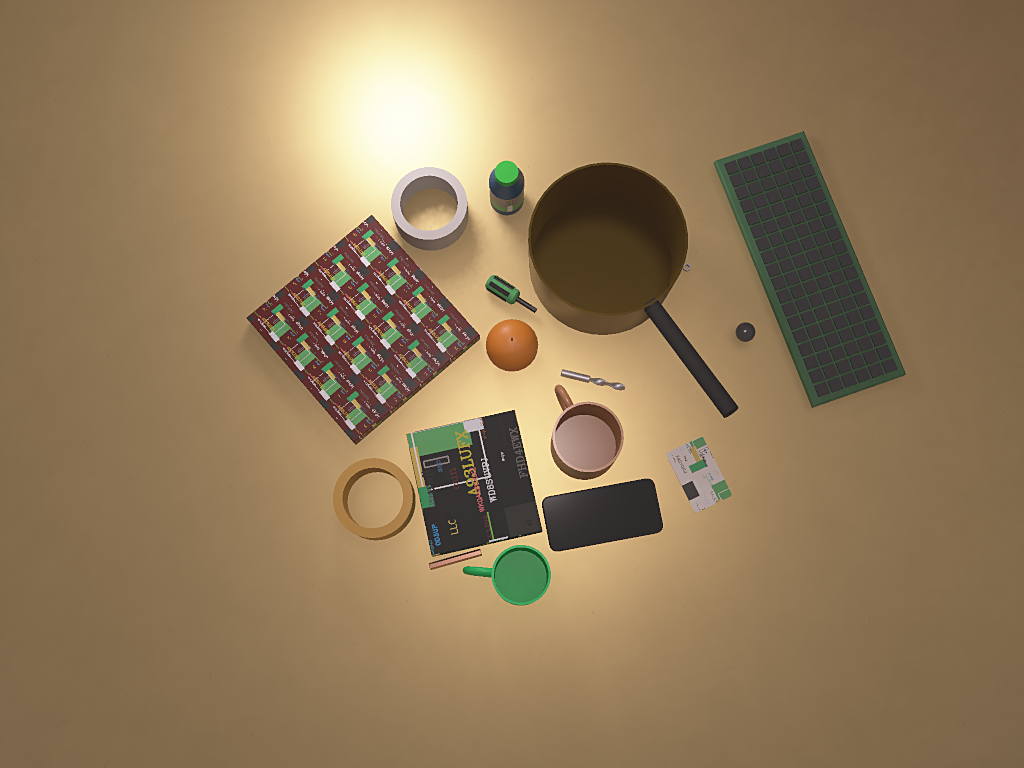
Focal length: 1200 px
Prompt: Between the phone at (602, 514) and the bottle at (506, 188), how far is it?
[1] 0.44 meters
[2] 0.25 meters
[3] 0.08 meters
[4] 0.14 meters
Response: [1]

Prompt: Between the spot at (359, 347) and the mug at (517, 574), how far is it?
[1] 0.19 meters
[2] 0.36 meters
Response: [2]

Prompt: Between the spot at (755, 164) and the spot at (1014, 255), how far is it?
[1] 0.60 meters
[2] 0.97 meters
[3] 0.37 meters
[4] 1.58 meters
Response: [3]

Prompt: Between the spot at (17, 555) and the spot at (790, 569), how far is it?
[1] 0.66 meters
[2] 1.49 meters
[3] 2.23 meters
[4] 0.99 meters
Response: [4]

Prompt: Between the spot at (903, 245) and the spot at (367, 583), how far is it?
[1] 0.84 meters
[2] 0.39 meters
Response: [1]

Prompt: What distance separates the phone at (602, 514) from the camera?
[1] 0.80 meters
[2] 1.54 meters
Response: [2]

